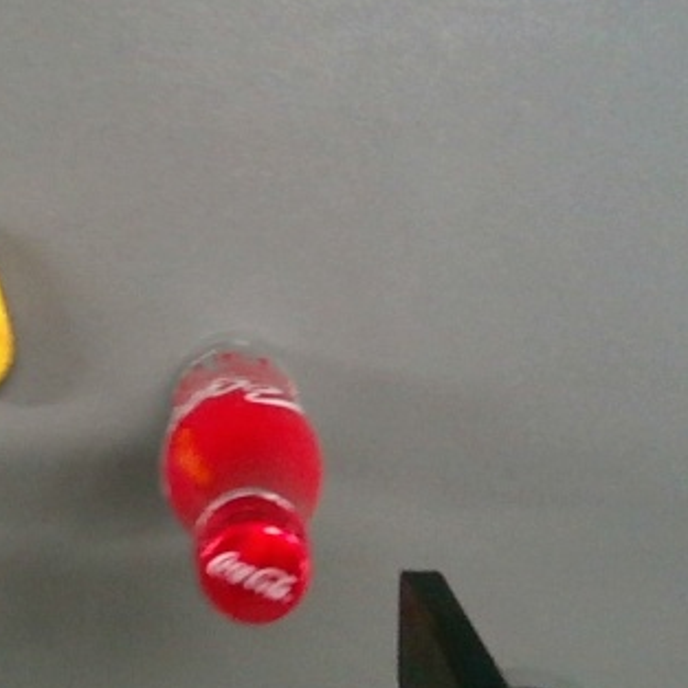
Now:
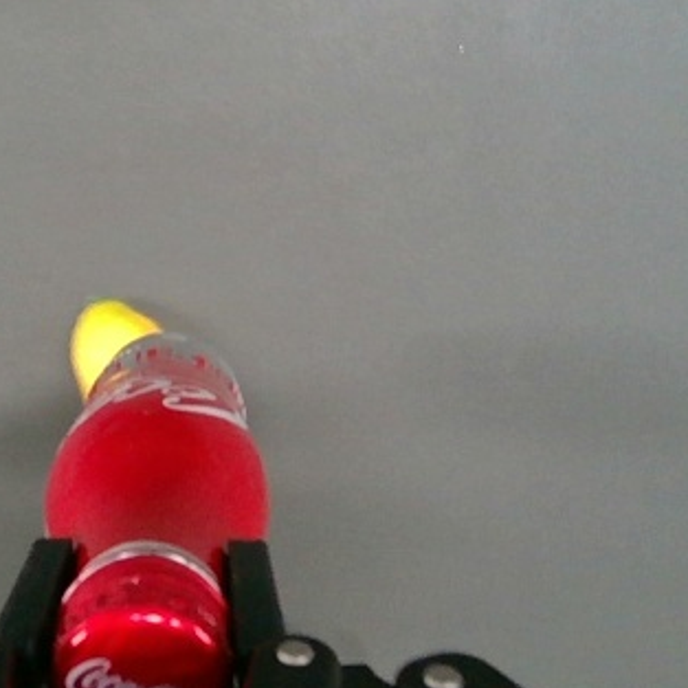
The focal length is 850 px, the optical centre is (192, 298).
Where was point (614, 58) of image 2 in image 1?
out of view
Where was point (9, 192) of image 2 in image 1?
out of view
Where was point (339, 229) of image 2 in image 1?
[194, 129]
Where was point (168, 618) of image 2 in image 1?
moved
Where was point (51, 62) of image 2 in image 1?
out of view
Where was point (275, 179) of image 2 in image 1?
[117, 63]
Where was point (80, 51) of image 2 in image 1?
out of view
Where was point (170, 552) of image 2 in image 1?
moved
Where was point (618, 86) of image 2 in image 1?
out of view
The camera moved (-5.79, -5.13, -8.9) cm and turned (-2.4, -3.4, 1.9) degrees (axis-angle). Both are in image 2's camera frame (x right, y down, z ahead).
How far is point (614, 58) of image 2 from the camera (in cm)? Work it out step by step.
In image 1: out of view, so can't triangulate
Depth ≈ 43.0 cm
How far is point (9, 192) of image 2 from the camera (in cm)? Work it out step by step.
In image 1: out of view, so can't triangulate
Depth ≈ 45.1 cm
